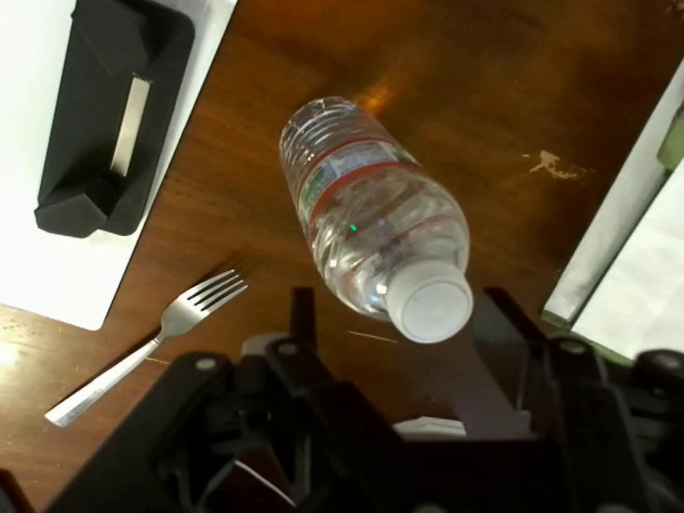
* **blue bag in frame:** NO
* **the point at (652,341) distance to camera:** 401mm
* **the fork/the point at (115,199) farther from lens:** the fork
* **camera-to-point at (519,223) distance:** 400mm
